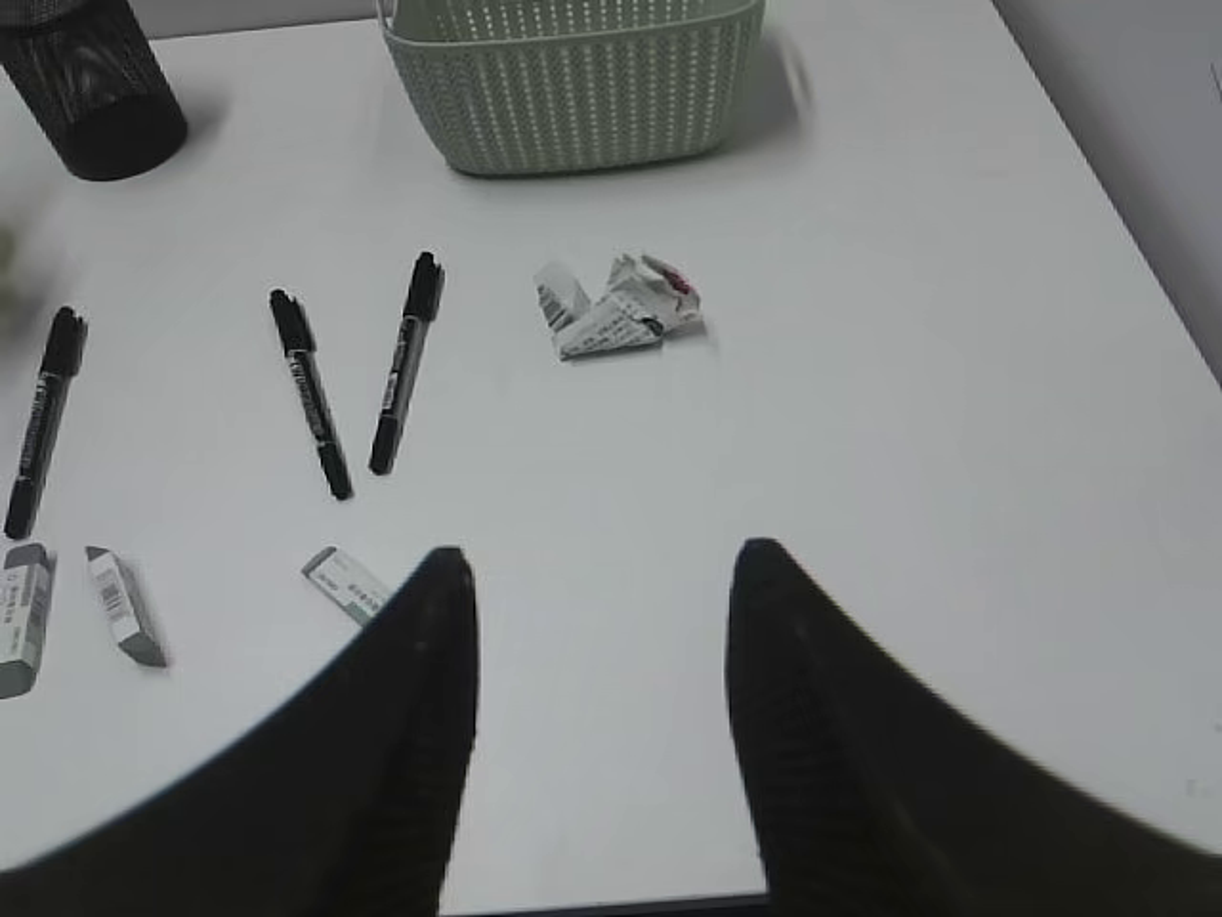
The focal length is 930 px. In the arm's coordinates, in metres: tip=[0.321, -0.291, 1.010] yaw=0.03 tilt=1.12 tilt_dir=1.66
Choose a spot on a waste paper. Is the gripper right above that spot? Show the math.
Waste paper: at (615, 306)
Where the gripper would land: below the image
Offset right in the image ≈ -0.013 m
Offset up in the image ≈ 0.263 m
Image right, in the arm's axes = (cos(yaw), sin(yaw)) = (cos(0.03), sin(0.03)) = (1.000, 0.030)
Image up, in the arm's axes = (-sin(yaw), cos(yaw)) = (-0.030, 1.000)
Move = offset right × image right + offset up × image up = -0.013 × (1.000, 0.030) + 0.263 × (-0.030, 1.000) = (-0.021, 0.263) m
New position = tip + move = (0.321, -0.291) + (-0.021, 0.263) = (0.300, -0.028) m
Distance to move = √((-0.021)² + 0.263²) = 0.264 m
Lined up (within 0.02 m)? 0.264 ≥ 0.02, so no
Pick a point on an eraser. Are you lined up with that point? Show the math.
Eraser: at (354, 587)
Where the gripper would land: below the image
Offset right in the image ≈ -0.120 m
Offset up in the image ≈ 0.128 m
Image right, in the arm's axes = (cos(yaw), sin(yaw)) = (cos(0.03), sin(0.03)) = (1.000, 0.030)
Image up, in the arm's axes = (-sin(yaw), cos(yaw)) = (-0.030, 1.000)
Move = offset right × image right + offset up × image up = -0.120 × (1.000, 0.030) + 0.128 × (-0.030, 1.000) = (-0.124, 0.124) m
New position = tip + move = (0.321, -0.291) + (-0.124, 0.124) = (0.197, -0.167) m
Distance to move = √((-0.124)² + 0.124²) = 0.175 m
Lined up (within 0.02 m)? 0.175 ≥ 0.02, so no
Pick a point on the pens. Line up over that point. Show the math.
Pens: at (310, 394)
Where the gripper would land: below the image
Offset right in the image ≈ -0.156 m
Offset up in the image ≈ 0.231 m
Image right, in the arm's axes = (cos(yaw), sin(yaw)) = (cos(0.03), sin(0.03)) = (1.000, 0.030)
Image up, in the arm's axes = (-sin(yaw), cos(yaw)) = (-0.030, 1.000)
Move = offset right × image right + offset up × image up = -0.156 × (1.000, 0.030) + 0.231 × (-0.030, 1.000) = (-0.163, 0.226) m
New position = tip + move = (0.321, -0.291) + (-0.163, 0.226) = (0.158, -0.065) m
Distance to move = √((-0.163)² + 0.226²) = 0.279 m
Lined up before the move (within 0.02 m)? 0.279 ≥ 0.02, so no
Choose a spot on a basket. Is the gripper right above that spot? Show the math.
Basket: at (575, 86)
Where the gripper would land: below the image
Offset right in the image ≈ -0.026 m
Offset up in the image ≈ 0.378 m
Image right, in the arm's axes = (cos(yaw), sin(yaw)) = (cos(0.03), sin(0.03)) = (1.000, 0.030)
Image up, in the arm's axes = (-sin(yaw), cos(yaw)) = (-0.030, 1.000)
Move = offset right × image right + offset up × image up = -0.026 × (1.000, 0.030) + 0.378 × (-0.030, 1.000) = (-0.037, 0.377) m
New position = tip + move = (0.321, -0.291) + (-0.037, 0.377) = (0.284, 0.086) m
Distance to move = √((-0.037)² + 0.377²) = 0.379 m
Lined up (within 0.02 m)? 0.379 ≥ 0.02, so no
